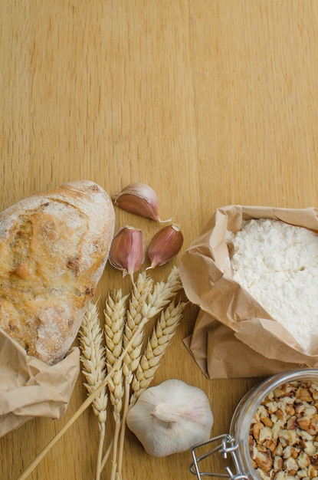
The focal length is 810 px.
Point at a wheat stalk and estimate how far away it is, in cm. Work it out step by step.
Position in the image: (156, 348)
Edges: (130, 405), (179, 301)
Size in the image = √((179 - 130)² + (405 - 301)²) = 115 px
Physical size ≈ 8.0 cm
Distance from the camera = focal length × physical size / size in the image = 810 × 8.0 / 115 = 56.3 cm
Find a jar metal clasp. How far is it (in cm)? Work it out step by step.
Position in the image: (224, 451)
Edges: (192, 455), (237, 459)
Size in the image = √((237 - 192)² + (459 - 455)²) = 45 px
Physical size ≈ 2.9 cm
Distance from the camera = focal length × physical size / size in the image = 810 × 2.9 / 45 = 52.2 cm
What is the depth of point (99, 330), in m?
0.575
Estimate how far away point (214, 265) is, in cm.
52.4
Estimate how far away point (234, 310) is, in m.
0.525
